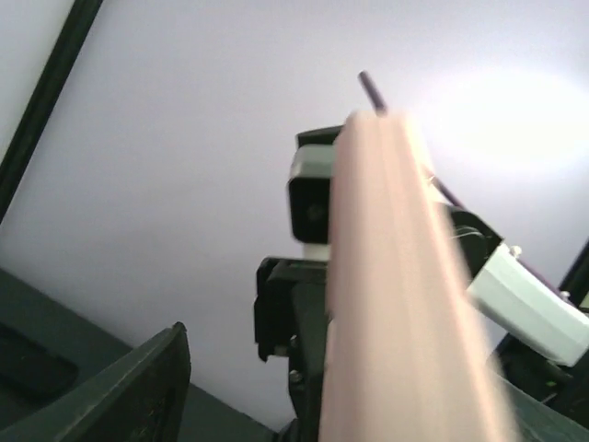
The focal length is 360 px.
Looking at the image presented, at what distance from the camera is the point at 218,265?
2.214ft

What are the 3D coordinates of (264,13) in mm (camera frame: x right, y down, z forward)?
(-55, -377, 644)

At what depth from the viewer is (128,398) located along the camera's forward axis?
64mm

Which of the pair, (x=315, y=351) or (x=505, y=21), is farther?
(x=505, y=21)

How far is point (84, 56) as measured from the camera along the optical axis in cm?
67.2

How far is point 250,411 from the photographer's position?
681 mm

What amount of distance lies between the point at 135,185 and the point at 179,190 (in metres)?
0.085

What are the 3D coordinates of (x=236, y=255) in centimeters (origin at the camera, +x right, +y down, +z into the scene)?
(-11.0, 5.9, 67.2)

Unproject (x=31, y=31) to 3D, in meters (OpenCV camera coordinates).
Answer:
(-0.468, -0.340, 0.635)

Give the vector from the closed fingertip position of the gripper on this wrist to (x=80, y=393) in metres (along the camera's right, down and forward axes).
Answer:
(-0.038, -0.003, -0.033)

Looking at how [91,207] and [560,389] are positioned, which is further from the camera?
[91,207]

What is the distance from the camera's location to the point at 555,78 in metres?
0.617

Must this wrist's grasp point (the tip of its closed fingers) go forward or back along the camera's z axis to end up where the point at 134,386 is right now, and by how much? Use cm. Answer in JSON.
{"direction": "back", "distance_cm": 2.9}

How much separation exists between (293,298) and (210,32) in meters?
0.634

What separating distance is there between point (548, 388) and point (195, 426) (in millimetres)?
477

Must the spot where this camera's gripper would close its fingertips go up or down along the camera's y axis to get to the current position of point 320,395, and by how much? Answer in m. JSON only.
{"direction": "down", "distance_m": 0.032}

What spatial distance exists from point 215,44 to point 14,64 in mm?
362

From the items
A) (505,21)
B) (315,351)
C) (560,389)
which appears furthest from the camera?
(505,21)

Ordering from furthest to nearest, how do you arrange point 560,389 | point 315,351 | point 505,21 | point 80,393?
1. point 505,21
2. point 560,389
3. point 315,351
4. point 80,393

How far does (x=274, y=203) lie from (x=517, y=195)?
1.419ft

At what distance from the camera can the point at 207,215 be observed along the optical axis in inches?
26.44

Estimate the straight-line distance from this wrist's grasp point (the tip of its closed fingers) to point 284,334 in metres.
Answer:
0.107

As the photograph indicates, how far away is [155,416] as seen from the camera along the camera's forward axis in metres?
0.079

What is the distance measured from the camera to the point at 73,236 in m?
0.694

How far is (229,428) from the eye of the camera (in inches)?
23.30

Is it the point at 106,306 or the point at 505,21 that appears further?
the point at 106,306

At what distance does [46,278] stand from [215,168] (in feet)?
1.324
